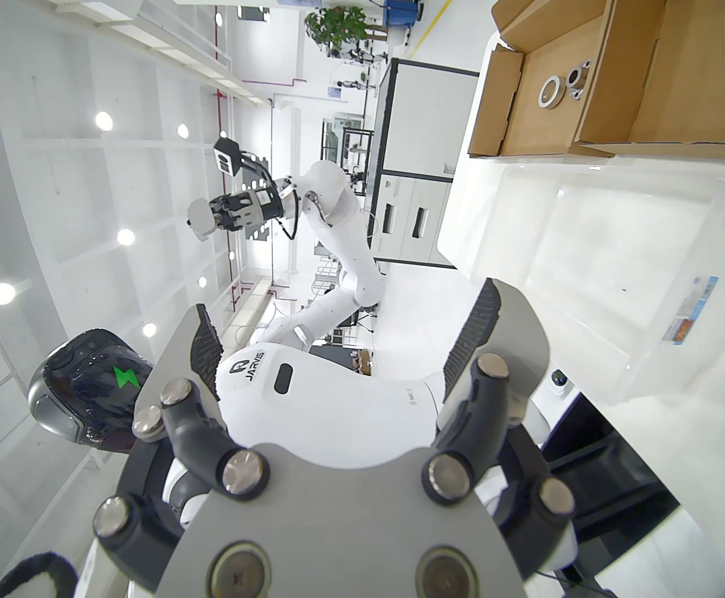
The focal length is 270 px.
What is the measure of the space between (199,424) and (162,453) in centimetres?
1.8

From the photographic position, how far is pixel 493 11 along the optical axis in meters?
0.491

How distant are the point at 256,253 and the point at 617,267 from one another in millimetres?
6989

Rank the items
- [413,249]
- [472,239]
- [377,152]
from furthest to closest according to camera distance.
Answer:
[413,249]
[377,152]
[472,239]

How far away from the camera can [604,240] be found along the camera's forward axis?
1.070ft

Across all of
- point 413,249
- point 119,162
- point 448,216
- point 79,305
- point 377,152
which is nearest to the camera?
point 448,216

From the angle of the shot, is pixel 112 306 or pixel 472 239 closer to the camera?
pixel 472 239

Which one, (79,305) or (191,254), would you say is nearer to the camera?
(79,305)

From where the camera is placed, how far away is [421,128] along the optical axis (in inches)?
37.77

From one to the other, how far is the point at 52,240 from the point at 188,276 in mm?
2412

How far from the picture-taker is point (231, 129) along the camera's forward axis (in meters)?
5.980

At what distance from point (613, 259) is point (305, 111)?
679.2cm

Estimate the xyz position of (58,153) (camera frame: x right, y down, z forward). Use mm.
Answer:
(-3226, -1552, 2873)

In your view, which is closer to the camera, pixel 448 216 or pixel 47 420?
pixel 47 420

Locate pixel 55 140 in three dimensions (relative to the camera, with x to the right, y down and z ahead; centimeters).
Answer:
(-320.6, -167.9, 280.6)

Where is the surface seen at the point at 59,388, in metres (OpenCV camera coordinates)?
(-0.435, 0.148, 0.396)

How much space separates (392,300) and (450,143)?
3.623 meters

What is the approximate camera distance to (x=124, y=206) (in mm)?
3810

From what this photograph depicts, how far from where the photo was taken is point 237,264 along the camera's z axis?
676.8cm

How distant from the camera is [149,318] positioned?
443.3 cm

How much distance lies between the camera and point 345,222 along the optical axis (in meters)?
0.568

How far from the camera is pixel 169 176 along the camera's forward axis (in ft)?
14.980

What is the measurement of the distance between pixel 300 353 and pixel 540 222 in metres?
0.495
